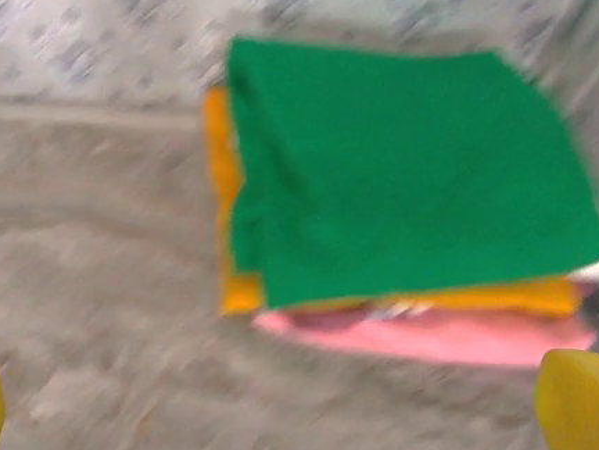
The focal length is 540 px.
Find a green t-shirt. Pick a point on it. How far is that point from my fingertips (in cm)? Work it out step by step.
Where the fingertips would meet: pixel (270, 381), depth: about 9.3 cm
Green t-shirt: pixel (401, 168), depth: about 34.8 cm
Forward = object depth - fingertip depth = 34.8 - 9.3 = 25.5 cm
Right of the fingertips: about 8.7 cm
Down from the fingertips: about -4.0 cm
Straight-line distance = sqrt(forward^2 + right^2 + down^2) = sqrt(25.5^2 + 8.7^2 + (-4.0)^2) = 27.2 cm
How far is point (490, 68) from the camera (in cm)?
42.9
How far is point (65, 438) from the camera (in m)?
0.31
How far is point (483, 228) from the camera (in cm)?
32.6
